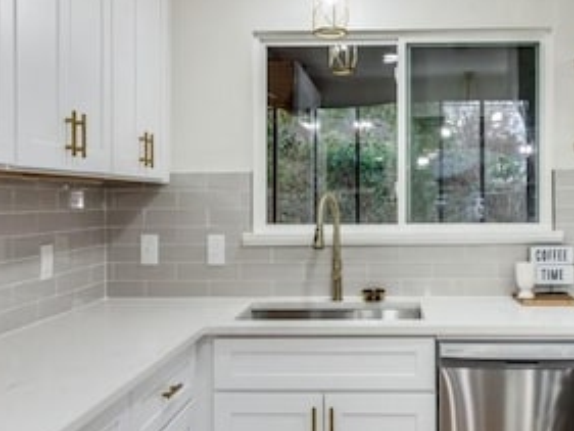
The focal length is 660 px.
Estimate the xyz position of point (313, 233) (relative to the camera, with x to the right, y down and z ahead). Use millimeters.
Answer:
(128, 77, 2946)

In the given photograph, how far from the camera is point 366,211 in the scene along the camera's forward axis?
2.97 metres

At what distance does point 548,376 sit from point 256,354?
102cm

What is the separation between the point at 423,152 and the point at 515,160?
42 centimetres

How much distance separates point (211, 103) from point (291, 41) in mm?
452

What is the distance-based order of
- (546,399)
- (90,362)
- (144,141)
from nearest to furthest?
(90,362)
(546,399)
(144,141)

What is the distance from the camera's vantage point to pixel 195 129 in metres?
3.00

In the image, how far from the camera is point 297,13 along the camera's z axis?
9.51 ft

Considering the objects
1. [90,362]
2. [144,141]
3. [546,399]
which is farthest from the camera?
[144,141]

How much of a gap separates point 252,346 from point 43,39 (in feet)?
3.97

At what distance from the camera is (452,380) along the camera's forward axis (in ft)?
7.41

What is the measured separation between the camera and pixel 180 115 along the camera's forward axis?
9.87 feet

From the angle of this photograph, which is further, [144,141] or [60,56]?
[144,141]

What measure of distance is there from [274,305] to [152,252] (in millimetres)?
603

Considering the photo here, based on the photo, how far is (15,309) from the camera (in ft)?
7.60

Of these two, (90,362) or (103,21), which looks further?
(103,21)

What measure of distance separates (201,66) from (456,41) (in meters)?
1.15

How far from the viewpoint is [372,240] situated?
2.88 m

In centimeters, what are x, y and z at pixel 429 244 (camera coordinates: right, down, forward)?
(63, 12, 284)

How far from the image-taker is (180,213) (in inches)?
119

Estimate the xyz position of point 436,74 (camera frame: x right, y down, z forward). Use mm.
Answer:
(687, -647, 2934)

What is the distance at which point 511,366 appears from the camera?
2.22m

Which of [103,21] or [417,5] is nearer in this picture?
[103,21]
